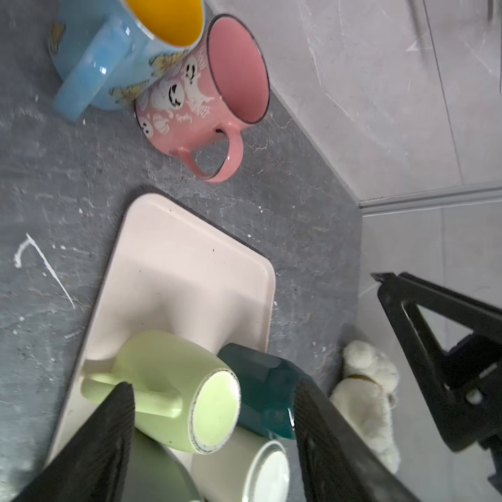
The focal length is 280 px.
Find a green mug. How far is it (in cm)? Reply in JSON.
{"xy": [186, 385], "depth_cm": 20.9}
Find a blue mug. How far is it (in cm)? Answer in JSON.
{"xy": [116, 42], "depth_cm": 18.0}
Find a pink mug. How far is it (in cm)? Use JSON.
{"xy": [211, 95], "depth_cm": 23.3}
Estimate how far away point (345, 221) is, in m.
0.719
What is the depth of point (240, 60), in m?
0.278
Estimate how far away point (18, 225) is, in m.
0.223
